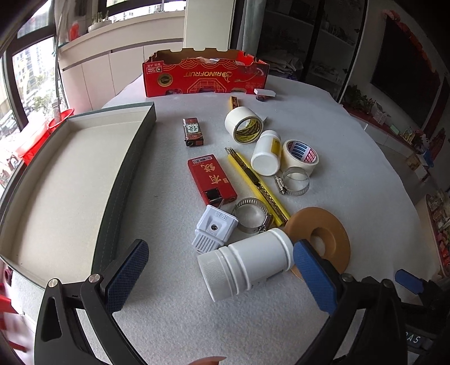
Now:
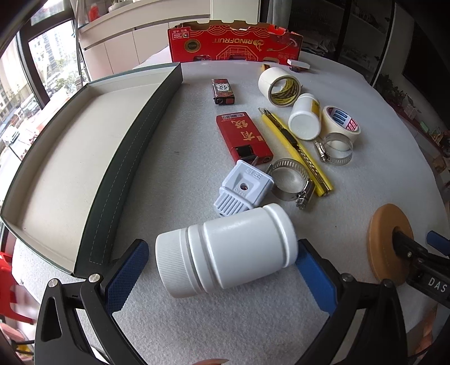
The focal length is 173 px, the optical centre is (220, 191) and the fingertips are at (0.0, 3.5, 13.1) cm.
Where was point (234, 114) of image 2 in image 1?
[203, 157]
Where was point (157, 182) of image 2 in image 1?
[142, 224]
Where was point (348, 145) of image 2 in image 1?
[305, 176]
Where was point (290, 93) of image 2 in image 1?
[254, 129]
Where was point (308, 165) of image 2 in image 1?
[268, 200]
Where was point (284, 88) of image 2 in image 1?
[249, 125]
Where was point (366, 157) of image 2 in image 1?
[326, 181]
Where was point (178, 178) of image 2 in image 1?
[159, 220]
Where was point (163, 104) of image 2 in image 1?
[140, 148]
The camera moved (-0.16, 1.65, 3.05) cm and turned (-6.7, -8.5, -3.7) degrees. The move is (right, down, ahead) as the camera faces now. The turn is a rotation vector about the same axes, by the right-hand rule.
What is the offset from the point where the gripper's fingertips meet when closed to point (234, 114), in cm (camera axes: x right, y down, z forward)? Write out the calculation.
Same point in image 1: (203, 157)
Lens distortion: too large to triangulate
Depth ≈ 16.7 cm
Right of the camera ≈ 1.4 cm
Down from the camera ≈ -8.1 cm
Offset = (right, down, depth) - fingertips = (1.4, -8.1, 16.7) - (0.0, 3.5, 13.1) = (1.4, -11.6, 3.6) cm
Would the fingertips close on that exact spot? no
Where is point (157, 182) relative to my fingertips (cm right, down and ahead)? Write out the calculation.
Same point in image 1: (142, 224)
Lens distortion: too large to triangulate
Depth ≈ 13.6 cm
Right of the camera ≈ -5.2 cm
Down from the camera ≈ -0.8 cm
Offset = (right, down, depth) - fingertips = (-5.2, -0.8, 13.6) - (0.0, 3.5, 13.1) = (-5.2, -4.3, 0.5) cm
Would the fingertips close on that exact spot? no
